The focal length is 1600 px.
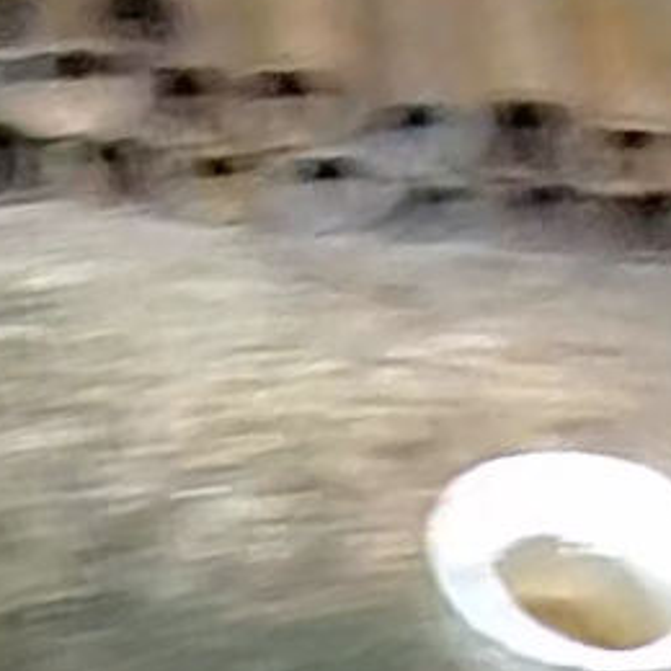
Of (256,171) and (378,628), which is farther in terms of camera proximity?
(256,171)

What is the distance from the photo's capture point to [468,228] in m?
0.870

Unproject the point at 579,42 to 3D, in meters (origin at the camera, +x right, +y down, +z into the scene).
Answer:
(0.131, -0.157, 0.853)

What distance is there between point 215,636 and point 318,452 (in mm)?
112

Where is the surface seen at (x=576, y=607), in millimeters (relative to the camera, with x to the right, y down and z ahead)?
(95, 107, 630)

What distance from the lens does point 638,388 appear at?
0.803 m

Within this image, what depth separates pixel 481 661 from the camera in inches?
20.93

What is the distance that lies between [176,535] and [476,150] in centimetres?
26.7

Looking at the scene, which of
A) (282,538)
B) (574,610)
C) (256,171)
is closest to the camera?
(574,610)

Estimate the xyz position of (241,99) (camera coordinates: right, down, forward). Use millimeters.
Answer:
(-48, -121, 822)

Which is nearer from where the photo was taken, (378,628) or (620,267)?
(378,628)

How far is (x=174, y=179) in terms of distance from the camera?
0.845m

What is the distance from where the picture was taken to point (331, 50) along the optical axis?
2.706 ft

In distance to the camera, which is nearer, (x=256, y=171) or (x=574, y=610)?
(x=574, y=610)

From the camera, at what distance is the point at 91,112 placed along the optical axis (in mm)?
824

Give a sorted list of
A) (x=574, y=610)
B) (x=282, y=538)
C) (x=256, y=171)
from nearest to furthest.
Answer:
(x=574, y=610) < (x=282, y=538) < (x=256, y=171)

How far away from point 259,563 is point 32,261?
8.79 inches

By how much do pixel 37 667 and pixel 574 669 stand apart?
0.233m

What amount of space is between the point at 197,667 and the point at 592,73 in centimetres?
37.7

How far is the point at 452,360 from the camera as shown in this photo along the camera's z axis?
79.9cm

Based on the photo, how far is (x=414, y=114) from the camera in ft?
2.675

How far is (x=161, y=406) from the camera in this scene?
2.465 ft

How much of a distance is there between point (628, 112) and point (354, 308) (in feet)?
0.563
